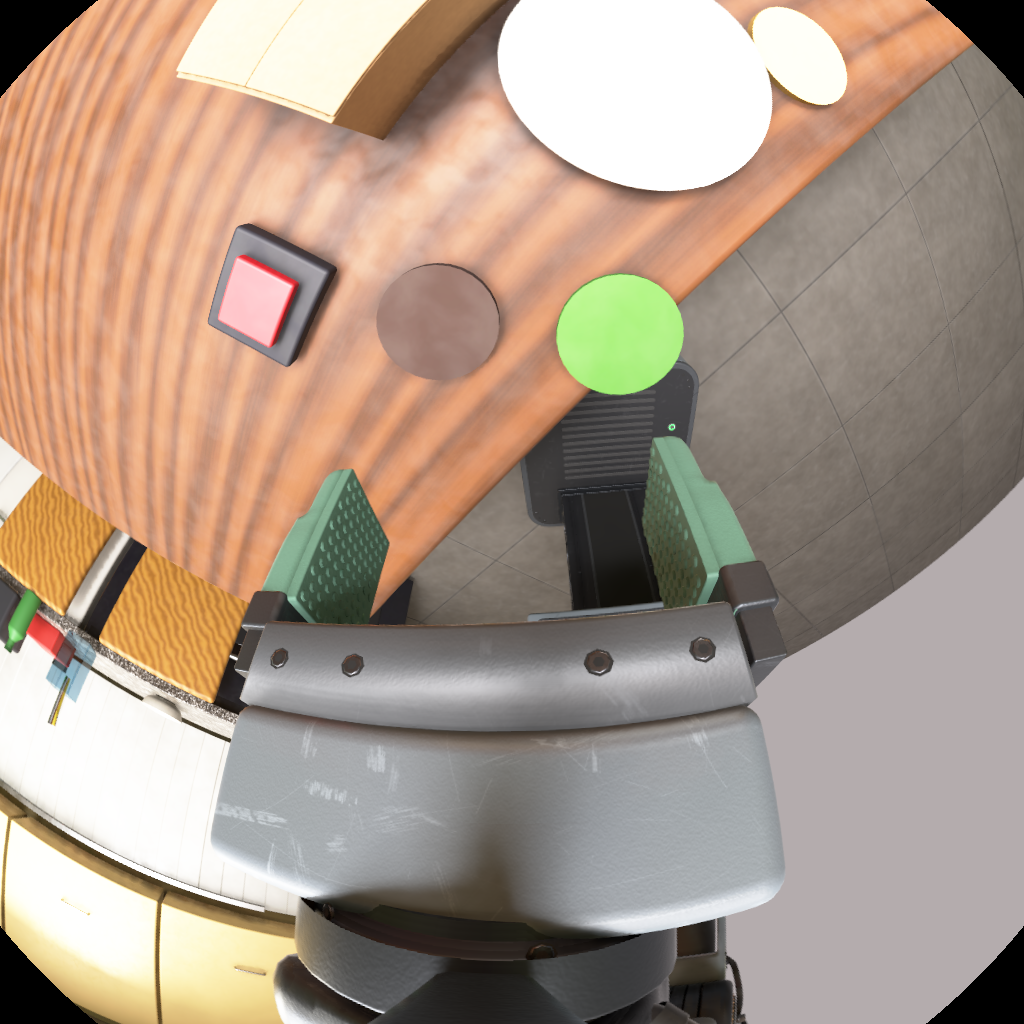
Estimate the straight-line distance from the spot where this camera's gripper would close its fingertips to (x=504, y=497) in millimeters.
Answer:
1314

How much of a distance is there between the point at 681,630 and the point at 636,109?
0.31 metres

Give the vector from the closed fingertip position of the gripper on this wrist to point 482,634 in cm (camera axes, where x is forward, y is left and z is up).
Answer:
(-6.5, 0.3, -2.7)

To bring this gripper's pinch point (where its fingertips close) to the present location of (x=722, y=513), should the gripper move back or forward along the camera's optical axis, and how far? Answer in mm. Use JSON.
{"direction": "back", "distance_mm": 45}

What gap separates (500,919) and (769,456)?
5.234ft

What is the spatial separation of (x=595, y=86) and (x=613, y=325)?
0.19 meters

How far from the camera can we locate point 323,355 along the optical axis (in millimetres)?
298

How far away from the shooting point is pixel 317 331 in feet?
0.93

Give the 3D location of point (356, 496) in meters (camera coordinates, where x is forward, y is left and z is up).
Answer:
(0.123, 0.051, 0.005)

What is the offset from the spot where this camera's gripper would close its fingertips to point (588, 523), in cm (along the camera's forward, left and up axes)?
(85.4, -19.5, -3.4)

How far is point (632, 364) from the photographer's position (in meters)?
0.30

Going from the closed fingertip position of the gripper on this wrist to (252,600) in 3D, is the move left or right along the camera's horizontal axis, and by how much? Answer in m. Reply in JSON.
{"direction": "left", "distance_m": 0.064}

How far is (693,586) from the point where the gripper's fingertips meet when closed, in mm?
69

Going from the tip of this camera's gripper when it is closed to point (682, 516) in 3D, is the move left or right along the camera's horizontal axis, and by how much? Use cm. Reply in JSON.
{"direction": "right", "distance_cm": 4.4}

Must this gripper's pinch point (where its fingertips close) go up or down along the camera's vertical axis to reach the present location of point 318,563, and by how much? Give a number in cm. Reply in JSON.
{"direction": "down", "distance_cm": 1.9}

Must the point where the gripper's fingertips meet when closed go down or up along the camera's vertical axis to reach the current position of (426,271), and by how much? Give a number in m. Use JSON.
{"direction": "up", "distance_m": 0.167}

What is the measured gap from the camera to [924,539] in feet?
5.32

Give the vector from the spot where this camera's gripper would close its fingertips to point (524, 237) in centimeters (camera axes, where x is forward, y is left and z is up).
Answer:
(10.4, -1.1, 19.0)

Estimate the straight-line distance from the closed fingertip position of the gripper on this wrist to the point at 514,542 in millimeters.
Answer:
1492

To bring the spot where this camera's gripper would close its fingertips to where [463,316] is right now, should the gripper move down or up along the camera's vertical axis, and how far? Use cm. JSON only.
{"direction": "up", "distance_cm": 14.1}
